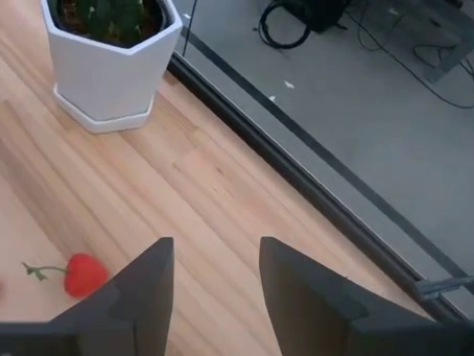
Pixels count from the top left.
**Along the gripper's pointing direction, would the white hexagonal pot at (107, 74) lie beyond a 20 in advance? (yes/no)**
No.

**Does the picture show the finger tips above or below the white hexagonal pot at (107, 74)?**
Below.

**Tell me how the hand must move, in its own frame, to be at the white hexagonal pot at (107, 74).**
9 cm to the left, then 5 cm up, then 25 cm forward.

